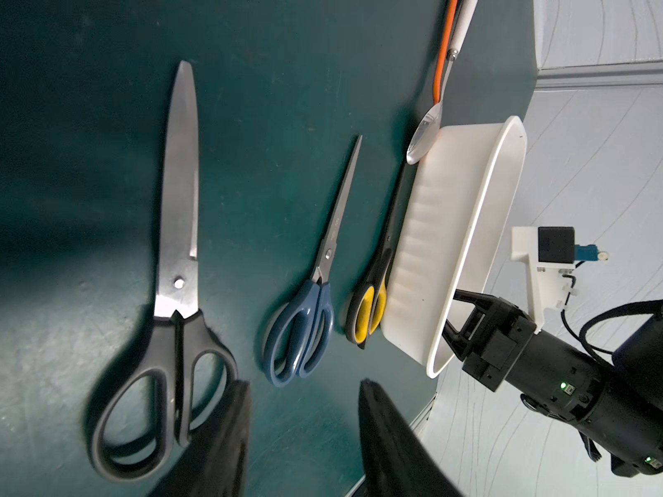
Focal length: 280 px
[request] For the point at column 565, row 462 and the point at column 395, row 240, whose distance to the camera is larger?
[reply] the point at column 565, row 462
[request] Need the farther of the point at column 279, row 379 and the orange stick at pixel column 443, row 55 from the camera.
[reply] the orange stick at pixel column 443, row 55
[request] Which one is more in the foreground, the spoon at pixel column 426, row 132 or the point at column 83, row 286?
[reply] the point at column 83, row 286
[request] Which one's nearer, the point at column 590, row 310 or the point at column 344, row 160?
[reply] the point at column 344, row 160
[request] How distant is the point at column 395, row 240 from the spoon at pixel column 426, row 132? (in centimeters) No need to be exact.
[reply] 10 cm
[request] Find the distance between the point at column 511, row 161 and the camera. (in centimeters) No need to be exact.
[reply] 35 cm
